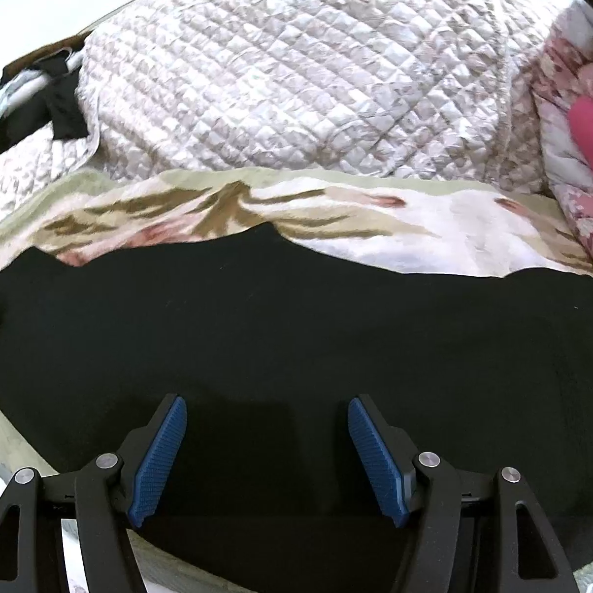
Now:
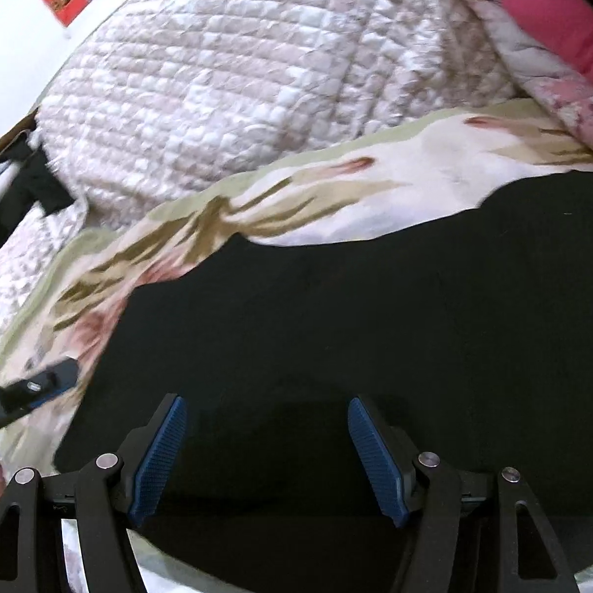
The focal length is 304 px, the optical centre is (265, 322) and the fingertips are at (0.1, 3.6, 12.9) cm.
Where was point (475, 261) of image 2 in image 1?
[500, 319]
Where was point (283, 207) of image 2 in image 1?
[312, 214]
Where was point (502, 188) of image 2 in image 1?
[527, 269]
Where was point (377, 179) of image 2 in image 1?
[409, 221]
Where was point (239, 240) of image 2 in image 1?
[269, 230]
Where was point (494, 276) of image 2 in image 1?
[513, 336]
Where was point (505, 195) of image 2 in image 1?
[528, 276]
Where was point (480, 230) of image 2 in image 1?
[505, 297]
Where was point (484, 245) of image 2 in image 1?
[510, 308]
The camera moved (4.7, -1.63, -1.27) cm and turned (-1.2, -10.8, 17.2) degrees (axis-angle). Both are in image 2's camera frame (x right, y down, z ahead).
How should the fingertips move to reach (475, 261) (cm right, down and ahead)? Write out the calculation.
Same point in image 1: (500, 319)
Lens distortion: too large to triangulate
Depth by eye ≈ 12.0 cm
Right of the camera ≈ 10.3 cm
Down from the camera ≈ -3.0 cm
Offset = (right, down, depth) − fingertips = (10.3, -3.0, 12.0) − (0.1, 3.6, 12.9) = (10.2, -6.6, -0.9) cm
Between the fingers? no
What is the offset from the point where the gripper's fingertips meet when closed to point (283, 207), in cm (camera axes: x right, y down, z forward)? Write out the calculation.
Same point in image 1: (312, 214)
Lens distortion: small
With the camera's turn undone = (312, 214) rotated by (1.2, 10.8, -17.2) degrees = (335, 184)
Shift in x = 335 − 283 = 52 px
Pixels from centre = 335 − 265 = 70 px
Depth = (focal length × move right − pixels from centre × move ahead) ÷ shift = (304 × 4.7 − 70 × (-1.27)) ÷ 52 = (1428.8 − (-88.9)) ÷ 52 = 1517.7 ÷ 52 = 29.2 cm
Right of the camera ≈ 1.9 cm
Down from the camera ≈ -11.7 cm
Offset = (right, down, depth) − fingertips = (1.9, -11.7, 29.2) − (0.1, 3.6, 12.9) = (1.8, -15.3, 16.3) cm
Between the fingers? no
